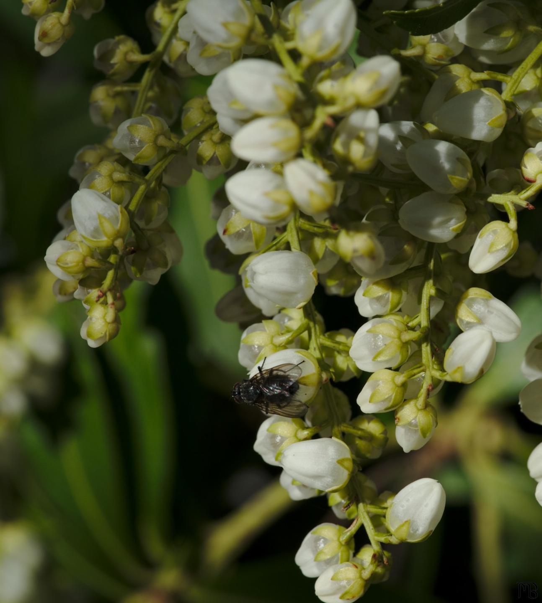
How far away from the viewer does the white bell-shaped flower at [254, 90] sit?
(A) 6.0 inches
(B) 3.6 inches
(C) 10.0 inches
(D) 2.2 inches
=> (B)
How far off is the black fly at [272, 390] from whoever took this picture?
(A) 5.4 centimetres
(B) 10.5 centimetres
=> (B)
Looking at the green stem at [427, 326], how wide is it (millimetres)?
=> 1 millimetre
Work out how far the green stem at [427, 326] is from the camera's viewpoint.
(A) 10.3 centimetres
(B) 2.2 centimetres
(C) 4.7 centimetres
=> (A)
